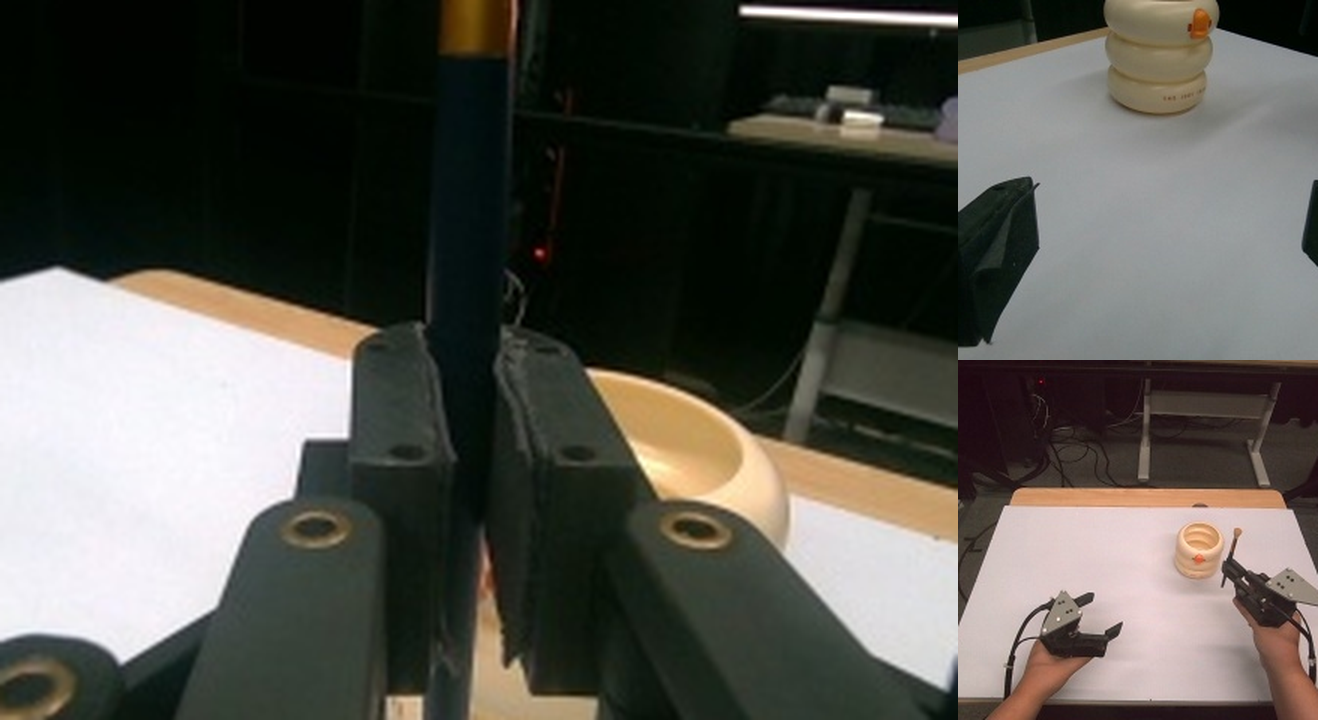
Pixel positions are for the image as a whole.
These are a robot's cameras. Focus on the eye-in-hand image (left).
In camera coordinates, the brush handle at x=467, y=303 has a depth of nine centimetres.
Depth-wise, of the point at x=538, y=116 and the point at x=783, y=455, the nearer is the point at x=783, y=455.
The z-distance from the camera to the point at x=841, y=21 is one hundred forty-seven centimetres.
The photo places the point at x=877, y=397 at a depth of one hundred sixty-four centimetres.
